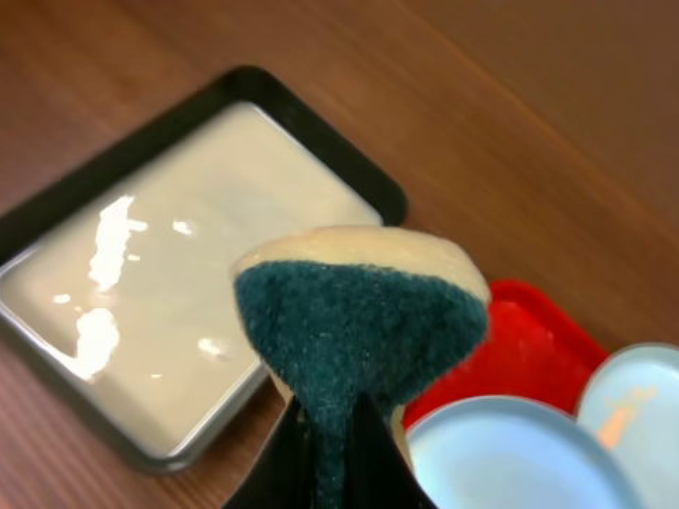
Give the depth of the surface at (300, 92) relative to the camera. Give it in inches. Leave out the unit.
17.0
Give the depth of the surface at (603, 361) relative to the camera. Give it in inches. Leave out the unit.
15.6
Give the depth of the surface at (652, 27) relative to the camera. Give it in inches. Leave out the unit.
15.7
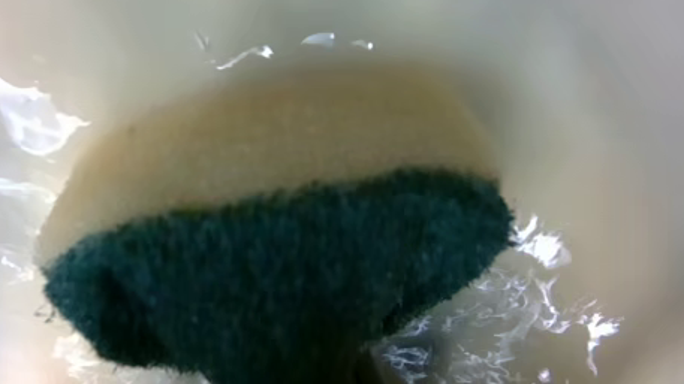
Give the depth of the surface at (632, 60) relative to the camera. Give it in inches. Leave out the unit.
3.2
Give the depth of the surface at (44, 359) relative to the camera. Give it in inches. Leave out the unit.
3.4
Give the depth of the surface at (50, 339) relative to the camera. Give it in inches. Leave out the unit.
3.3
